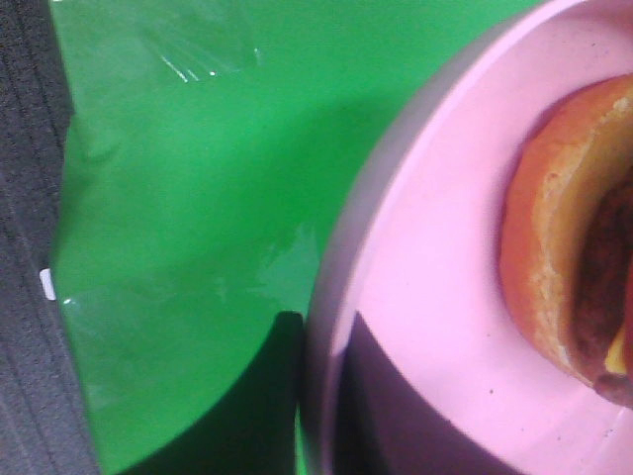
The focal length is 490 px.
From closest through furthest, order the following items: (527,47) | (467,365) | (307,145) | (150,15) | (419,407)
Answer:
(419,407)
(527,47)
(467,365)
(150,15)
(307,145)

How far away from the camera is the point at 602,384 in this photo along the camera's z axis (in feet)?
0.447

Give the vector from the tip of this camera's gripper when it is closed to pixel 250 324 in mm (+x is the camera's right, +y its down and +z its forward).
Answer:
(-35, 25, 144)

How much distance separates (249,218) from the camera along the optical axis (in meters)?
0.257

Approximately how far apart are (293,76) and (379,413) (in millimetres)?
197

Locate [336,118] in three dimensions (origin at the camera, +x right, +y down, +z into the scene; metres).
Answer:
(0.011, -0.054, 0.265)

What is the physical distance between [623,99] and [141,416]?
0.241 metres

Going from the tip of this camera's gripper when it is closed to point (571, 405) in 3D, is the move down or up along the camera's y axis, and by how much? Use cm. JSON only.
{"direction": "down", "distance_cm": 2.9}

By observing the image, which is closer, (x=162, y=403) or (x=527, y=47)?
(x=527, y=47)

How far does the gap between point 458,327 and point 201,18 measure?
16.9 cm

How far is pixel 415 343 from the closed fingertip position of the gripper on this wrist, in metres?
0.029

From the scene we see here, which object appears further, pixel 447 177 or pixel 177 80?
pixel 177 80

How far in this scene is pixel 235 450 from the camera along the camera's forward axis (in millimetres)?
63

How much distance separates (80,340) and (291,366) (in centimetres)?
17.4

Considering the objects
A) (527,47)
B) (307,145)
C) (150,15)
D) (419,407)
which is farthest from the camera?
(307,145)

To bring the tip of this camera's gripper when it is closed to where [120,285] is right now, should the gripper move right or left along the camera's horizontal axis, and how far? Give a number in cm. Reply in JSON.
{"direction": "left", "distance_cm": 9.0}

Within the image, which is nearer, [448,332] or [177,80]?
[448,332]

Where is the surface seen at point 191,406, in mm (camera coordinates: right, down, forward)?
(-64, 97, 256)

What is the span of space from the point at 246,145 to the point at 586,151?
0.517 ft

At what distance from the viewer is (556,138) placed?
133mm

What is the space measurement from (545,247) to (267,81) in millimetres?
154

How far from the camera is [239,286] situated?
258mm

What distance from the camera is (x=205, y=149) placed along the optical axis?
0.235 meters

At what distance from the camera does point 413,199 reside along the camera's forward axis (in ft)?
0.402

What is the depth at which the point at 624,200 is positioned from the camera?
129mm

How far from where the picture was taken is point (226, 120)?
23.6 cm

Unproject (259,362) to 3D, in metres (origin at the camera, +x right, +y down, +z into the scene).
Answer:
(-0.010, 0.026, 0.090)
